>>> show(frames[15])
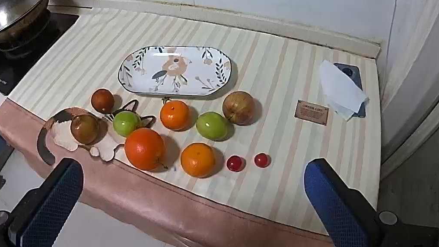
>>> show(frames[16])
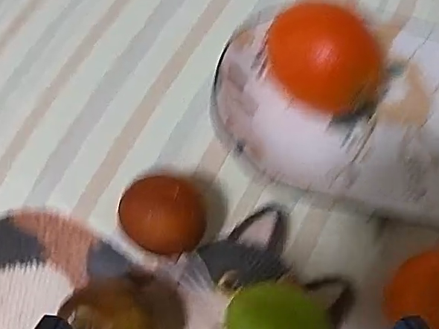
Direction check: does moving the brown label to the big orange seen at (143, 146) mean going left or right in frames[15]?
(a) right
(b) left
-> (b)
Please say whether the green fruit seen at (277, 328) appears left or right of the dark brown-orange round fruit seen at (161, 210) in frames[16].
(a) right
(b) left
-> (a)
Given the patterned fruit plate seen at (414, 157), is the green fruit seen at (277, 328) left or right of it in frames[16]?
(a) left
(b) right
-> (a)
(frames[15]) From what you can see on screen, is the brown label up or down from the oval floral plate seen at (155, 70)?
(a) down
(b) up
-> (a)
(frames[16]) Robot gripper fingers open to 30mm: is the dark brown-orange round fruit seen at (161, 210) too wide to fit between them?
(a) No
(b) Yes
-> (b)
